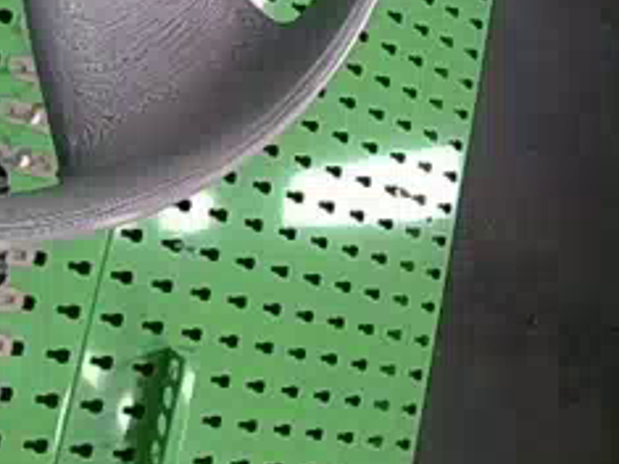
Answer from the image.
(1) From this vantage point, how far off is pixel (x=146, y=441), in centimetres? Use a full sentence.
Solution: Pixel (x=146, y=441) has a depth from the camera of 62.7 cm.
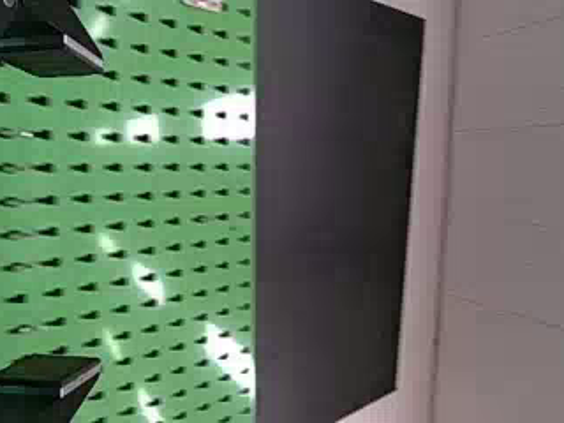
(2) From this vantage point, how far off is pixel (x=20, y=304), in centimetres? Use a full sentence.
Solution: Pixel (x=20, y=304) has a depth from the camera of 57.8 cm.
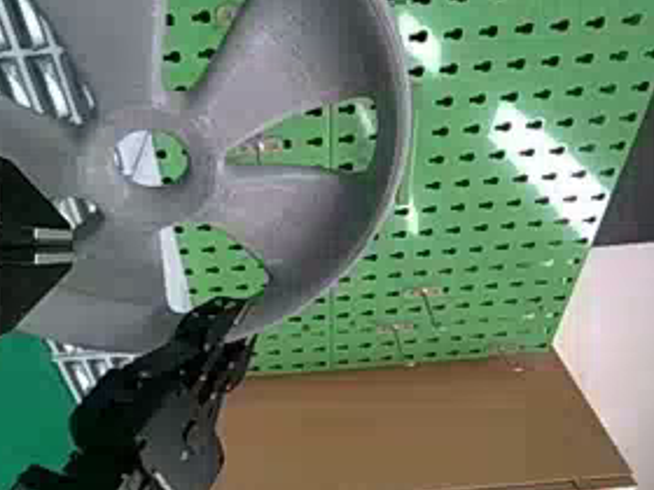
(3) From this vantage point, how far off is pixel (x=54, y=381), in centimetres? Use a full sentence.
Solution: Pixel (x=54, y=381) has a depth from the camera of 83.1 cm.
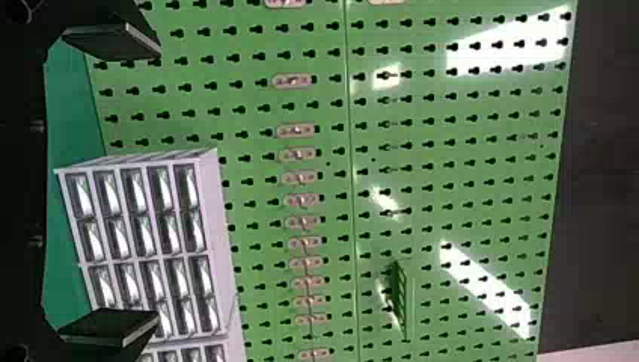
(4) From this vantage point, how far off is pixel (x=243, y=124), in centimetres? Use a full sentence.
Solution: Pixel (x=243, y=124) has a depth from the camera of 66.0 cm.
